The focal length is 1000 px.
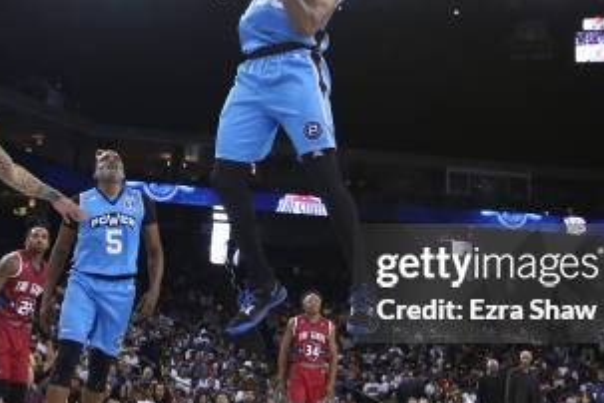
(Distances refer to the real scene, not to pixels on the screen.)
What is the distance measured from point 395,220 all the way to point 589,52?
850cm

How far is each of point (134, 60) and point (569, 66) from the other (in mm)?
14514

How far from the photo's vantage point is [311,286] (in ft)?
114

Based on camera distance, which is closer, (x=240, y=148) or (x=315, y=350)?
(x=240, y=148)

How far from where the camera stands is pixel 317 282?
35046mm

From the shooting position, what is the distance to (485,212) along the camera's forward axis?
117 feet

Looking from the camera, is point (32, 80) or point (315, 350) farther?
point (32, 80)

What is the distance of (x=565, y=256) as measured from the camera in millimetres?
18872

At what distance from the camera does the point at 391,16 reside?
3177 cm

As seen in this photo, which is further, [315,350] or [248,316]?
[315,350]

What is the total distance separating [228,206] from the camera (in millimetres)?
4773

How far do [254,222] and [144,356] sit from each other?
19313 mm

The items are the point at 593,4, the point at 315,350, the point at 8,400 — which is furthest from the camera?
the point at 593,4

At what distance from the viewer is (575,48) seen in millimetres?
32135

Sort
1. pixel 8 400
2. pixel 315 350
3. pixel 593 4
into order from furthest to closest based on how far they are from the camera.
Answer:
pixel 593 4 > pixel 315 350 > pixel 8 400

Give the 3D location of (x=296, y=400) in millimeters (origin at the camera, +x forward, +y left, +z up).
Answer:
(11585, 76, -2270)

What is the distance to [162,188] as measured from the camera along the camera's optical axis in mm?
33554

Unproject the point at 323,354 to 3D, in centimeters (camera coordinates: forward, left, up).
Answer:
(1140, -24, -172)

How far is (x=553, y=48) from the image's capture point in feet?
107

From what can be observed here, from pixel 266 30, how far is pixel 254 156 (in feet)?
1.98

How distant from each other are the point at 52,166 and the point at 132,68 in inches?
173

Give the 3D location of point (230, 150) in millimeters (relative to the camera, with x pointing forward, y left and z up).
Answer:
(4724, 342, 242)

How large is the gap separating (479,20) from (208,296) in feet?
40.7
